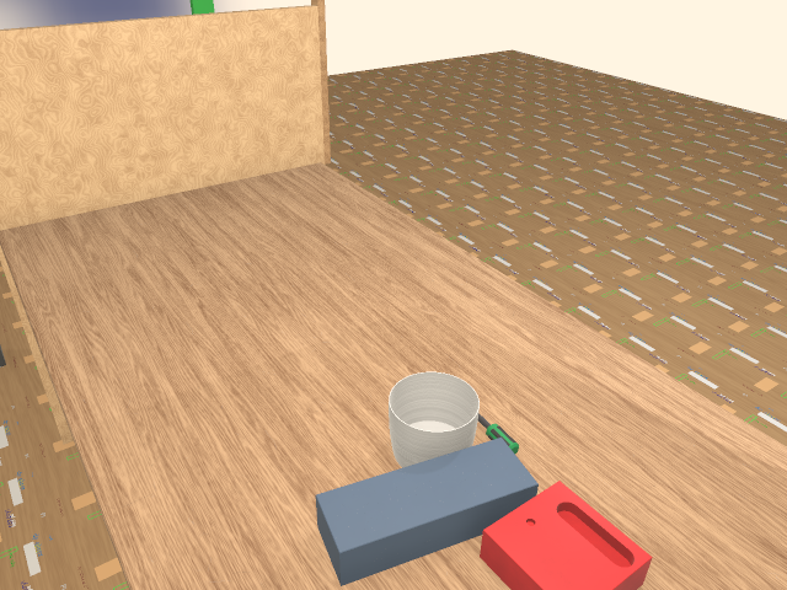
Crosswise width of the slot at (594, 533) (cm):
3
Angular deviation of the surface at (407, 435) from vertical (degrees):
1
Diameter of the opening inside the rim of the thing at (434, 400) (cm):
12
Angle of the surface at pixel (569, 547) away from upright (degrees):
90
